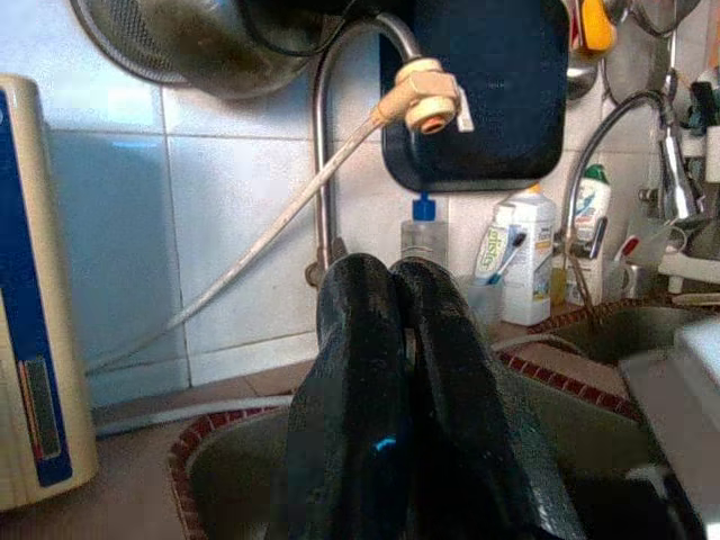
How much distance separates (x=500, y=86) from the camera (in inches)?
23.45

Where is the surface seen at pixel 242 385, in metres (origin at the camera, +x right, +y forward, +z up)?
(-0.136, 0.514, -0.131)

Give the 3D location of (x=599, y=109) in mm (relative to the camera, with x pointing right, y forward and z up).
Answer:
(429, 815, 291)

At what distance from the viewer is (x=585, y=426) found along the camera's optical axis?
0.49 metres

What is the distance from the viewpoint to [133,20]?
1.358 feet

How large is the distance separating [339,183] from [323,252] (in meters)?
0.10

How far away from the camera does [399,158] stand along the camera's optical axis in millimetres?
594

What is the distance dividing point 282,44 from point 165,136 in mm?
165

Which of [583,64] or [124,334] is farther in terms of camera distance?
[583,64]

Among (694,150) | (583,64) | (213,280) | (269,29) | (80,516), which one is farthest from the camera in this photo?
(694,150)

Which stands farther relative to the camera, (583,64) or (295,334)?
(583,64)

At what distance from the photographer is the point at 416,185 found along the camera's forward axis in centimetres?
61.9

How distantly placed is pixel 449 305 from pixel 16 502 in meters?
0.35

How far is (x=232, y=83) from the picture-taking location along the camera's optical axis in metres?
0.41

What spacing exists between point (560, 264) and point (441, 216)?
28.1cm

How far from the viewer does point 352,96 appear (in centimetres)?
57.4

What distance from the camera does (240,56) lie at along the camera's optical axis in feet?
1.27

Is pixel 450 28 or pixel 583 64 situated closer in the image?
pixel 450 28

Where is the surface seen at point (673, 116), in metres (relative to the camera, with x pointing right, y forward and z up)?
(0.442, 0.638, 0.219)

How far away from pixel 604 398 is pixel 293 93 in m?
0.49

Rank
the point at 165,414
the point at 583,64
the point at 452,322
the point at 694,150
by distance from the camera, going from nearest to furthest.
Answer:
the point at 452,322
the point at 165,414
the point at 583,64
the point at 694,150

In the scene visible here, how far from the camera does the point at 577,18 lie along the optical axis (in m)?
0.67

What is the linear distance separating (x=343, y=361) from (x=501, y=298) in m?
0.63
